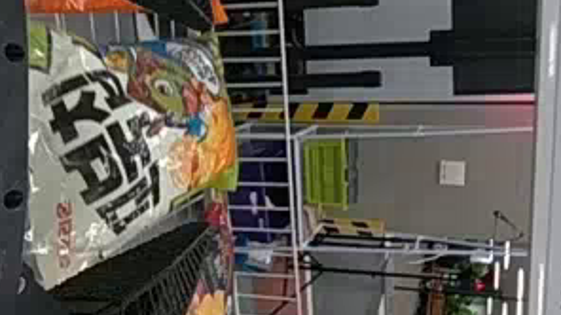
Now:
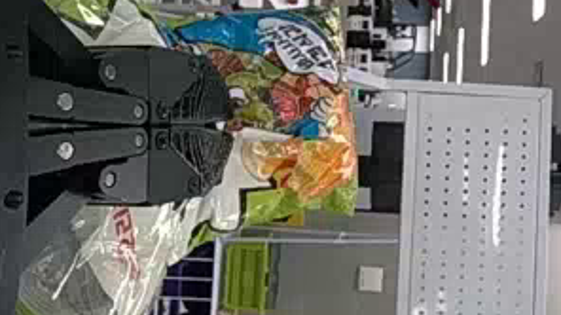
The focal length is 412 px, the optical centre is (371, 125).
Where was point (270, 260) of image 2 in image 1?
[347, 156]
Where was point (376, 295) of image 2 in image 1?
[459, 188]
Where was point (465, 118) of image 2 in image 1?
out of view
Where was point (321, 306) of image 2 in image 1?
[403, 201]
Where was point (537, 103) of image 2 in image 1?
out of view
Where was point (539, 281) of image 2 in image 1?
out of view
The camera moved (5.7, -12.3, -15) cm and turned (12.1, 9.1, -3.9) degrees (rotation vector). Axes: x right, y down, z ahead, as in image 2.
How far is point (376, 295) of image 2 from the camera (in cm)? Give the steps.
Match in image 1: (459, 188)
Lens distortion: small
Without the rotation = (459, 188) rotated by (-12.1, -9.1, 3.9) degrees = (388, 283)
Shift in x = 388 - 376 = 12 px
Pixels from centre = 388 - 371 = 17 px
Depth = (focal length * move right - pixels from centre * move ahead) / shift = (412 * 5.7 - 17 * (-15)) / 12 = (2348.4 - (-255)) / 12 = 2603.4 / 12 = 217.0 cm
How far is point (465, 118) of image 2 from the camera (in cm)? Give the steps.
Match in image 1: out of view, so can't triangulate
Depth by eye ~ 55.3 cm
